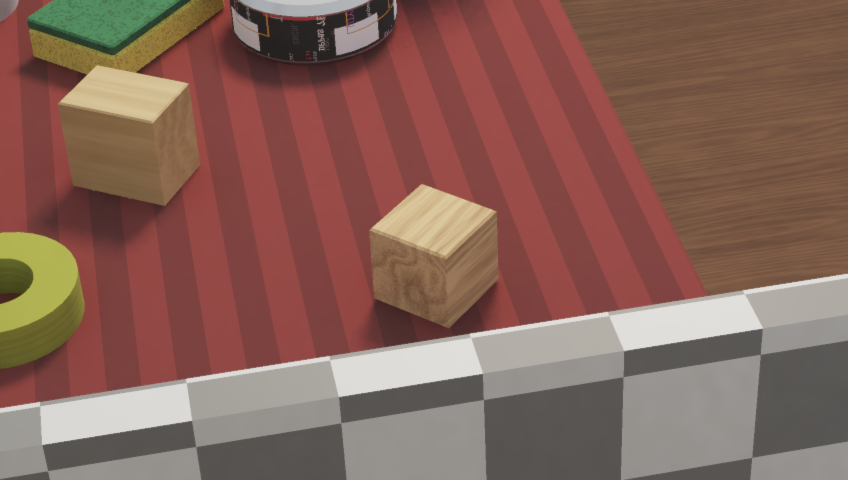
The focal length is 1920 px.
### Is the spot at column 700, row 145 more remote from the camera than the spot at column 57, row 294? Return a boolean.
True

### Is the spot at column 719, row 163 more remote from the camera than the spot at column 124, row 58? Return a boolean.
True

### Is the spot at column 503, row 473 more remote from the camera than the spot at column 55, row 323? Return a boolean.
False

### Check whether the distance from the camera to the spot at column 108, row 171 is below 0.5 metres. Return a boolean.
False

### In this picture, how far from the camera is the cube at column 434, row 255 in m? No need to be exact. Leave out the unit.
0.78

